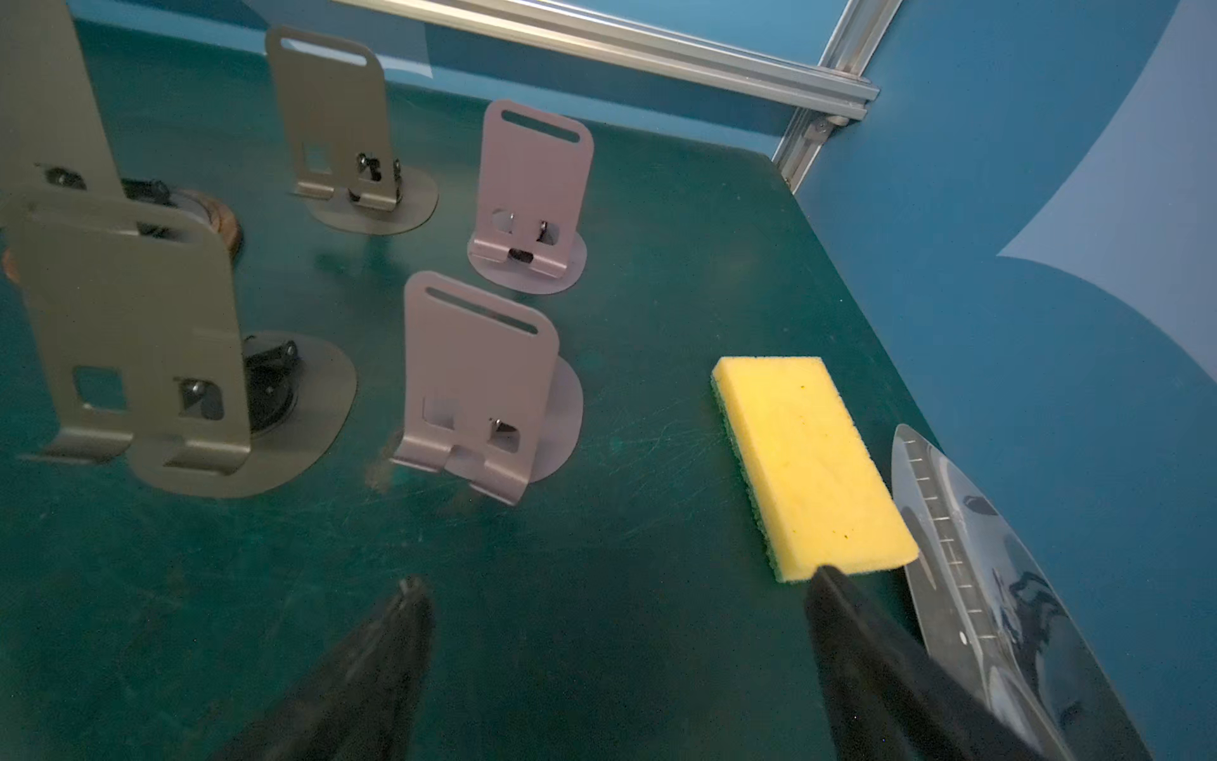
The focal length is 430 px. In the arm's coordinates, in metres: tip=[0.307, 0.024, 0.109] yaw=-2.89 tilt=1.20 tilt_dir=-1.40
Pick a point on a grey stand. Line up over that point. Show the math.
Grey stand: pixel (492, 387)
Where the gripper would land: (555, 665)
Offset right in the image ≈ -0.038 m
Offset up in the image ≈ 0.076 m
Image right, in the arm's axes = (cos(yaw), sin(yaw)) = (cos(-2.89), sin(-2.89)) = (-0.969, -0.249)
Image up, in the arm's axes = (-sin(yaw), cos(yaw)) = (0.249, -0.969)
Move = offset right × image right + offset up × image up = -0.038 × (-0.969, -0.249) + 0.076 × (0.249, -0.969) = (0.056, -0.064) m
Target = tip + move = (0.307, 0.024) + (0.056, -0.064) = (0.363, -0.040) m
Distance to move = √(0.056² + (-0.064)²) = 0.085 m
Already lined up (within 0.02 m)? 0.085 ≥ 0.02, so no
